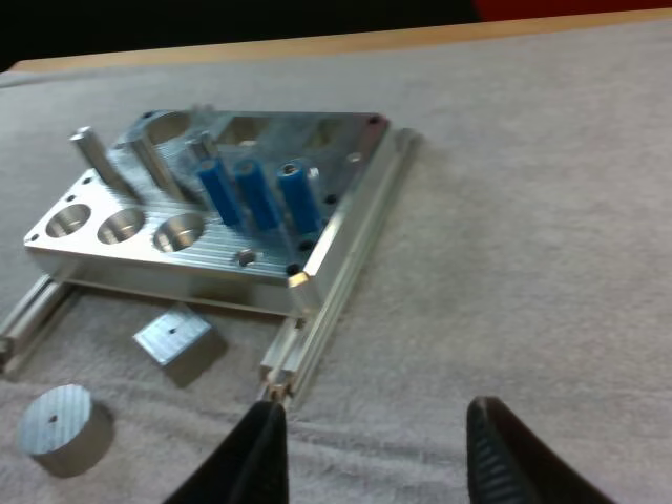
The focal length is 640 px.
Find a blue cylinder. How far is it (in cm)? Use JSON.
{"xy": [248, 172], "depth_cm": 39.3}
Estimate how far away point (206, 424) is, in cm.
40.3
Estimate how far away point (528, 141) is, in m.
0.53
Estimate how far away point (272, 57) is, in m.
0.75
